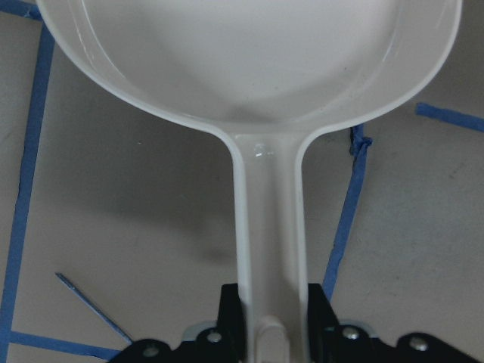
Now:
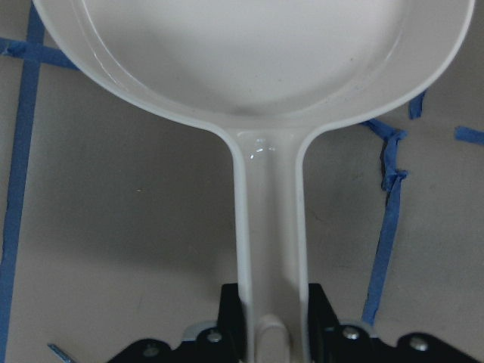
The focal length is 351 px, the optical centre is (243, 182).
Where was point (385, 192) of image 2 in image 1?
[352, 156]
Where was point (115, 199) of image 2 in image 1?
[118, 150]
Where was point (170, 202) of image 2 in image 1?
[166, 155]
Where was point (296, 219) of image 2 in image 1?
moved
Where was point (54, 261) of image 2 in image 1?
[63, 201]
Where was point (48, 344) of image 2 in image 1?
[56, 273]
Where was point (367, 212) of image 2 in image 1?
[337, 172]
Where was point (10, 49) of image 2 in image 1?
[31, 12]
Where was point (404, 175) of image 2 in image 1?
[369, 142]
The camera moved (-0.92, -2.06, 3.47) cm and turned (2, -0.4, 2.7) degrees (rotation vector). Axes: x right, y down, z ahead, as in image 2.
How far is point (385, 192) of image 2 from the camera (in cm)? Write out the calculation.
Same point in image 1: (352, 156)
Lens distortion: small
Corrected for the turn = (352, 156) rotated by (-2, 0.4, -2.7) degrees = (353, 163)
Disparity in x = 353 - 385 = -32 px
Pixels from centre = 353 - 243 = 110 px
Depth = (focal length × move right - pixels from centre × move ahead) / disparity = (351 × (-0.92) - 110 × 3.47) / (-32) = (-322.92 - 381.7) / (-32) = -704.62 / (-32) = 22.0 cm
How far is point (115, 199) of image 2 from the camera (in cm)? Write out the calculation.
Same point in image 1: (118, 150)
Lens distortion: small
Corrected for the turn = (118, 150) rotated by (-2, 0.4, -2.7) degrees = (120, 168)
Disparity in y = 168 - 199 = -31 px
Pixels from centre = 168 - 182 = -14 px
Depth = (focal length × move down - pixels from centre × move ahead) / disparity = (351 × (-2.06) - (-14) × 3.47) / (-31) = (-723.06 - (-48.58)) / (-31) = -674.48 / (-31) = 21.8 cm
